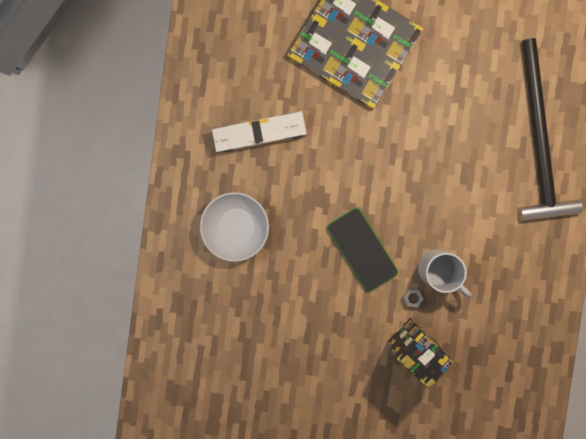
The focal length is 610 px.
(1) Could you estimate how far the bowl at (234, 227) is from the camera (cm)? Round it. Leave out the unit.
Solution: 117
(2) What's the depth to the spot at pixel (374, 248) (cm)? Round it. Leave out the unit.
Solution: 115
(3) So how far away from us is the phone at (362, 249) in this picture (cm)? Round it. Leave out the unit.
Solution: 116
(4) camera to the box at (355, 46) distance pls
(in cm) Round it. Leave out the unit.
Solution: 113
